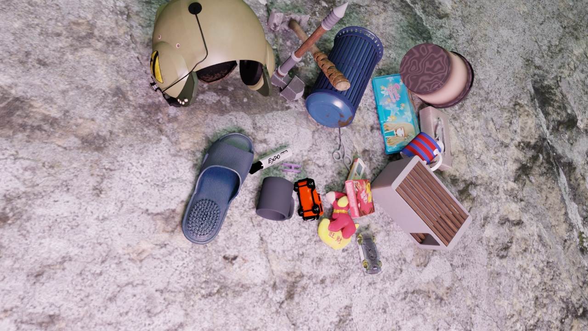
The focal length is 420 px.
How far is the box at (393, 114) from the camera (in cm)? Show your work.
Edge pixels: (383, 76), (399, 152)
Physical span across the line of sight ≈ 22.5 cm
Span in the image = √((399 - 383)² + (152 - 76)²) = 78 px
Depth = focal length × physical span / span in the image = 420 × 22.5 / 78 = 121.2 cm
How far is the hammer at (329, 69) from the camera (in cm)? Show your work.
Edge pixels: (344, 3), (344, 90)
Physical span across the line of sight ≈ 19.2 cm
Span in the image = 90 - 3 = 87 px
Depth = focal length × physical span / span in the image = 420 × 19.2 / 87 = 92.7 cm
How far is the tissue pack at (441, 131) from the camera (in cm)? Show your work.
Edge pixels: (430, 106), (435, 170)
Physical span across the line of sight ≈ 18.9 cm
Span in the image = √((435 - 430)² + (170 - 106)²) = 64 px
Depth = focal length × physical span / span in the image = 420 × 18.9 / 64 = 124.0 cm
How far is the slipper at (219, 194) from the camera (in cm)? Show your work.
Edge pixels: (239, 133), (195, 243)
Physical span across the line of sight ≈ 24.3 cm
Span in the image = √((239 - 195)² + (243 - 133)²) = 118 px
Depth = focal length × physical span / span in the image = 420 × 24.3 / 118 = 86.5 cm
